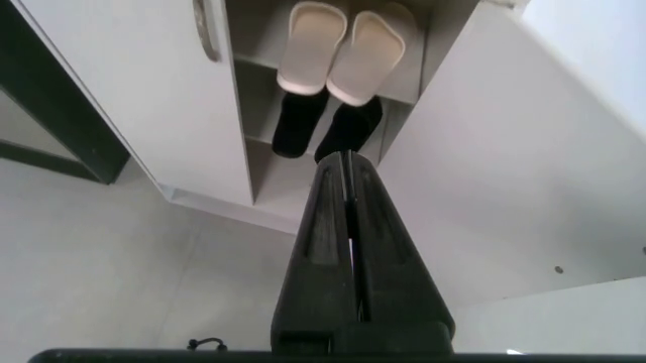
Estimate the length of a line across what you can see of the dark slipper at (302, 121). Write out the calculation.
Physical size: about 8.3 cm
Endpoints: (280, 114), (315, 126)
Apparent size = sqrt((315 - 280)^2 + (126 - 114)^2) = 37 px
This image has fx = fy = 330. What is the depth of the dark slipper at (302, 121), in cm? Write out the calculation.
Distance from the camera = focal length * physical size / apparent size = 330 * 8.3 / 37 = 74.0 cm
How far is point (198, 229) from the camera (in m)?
1.064
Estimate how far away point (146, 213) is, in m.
1.064
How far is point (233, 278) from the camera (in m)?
1.019
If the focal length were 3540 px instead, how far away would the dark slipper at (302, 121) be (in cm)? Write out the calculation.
Distance from the camera = focal length * physical size / apparent size = 3540 * 8.3 / 37 = 794.1 cm
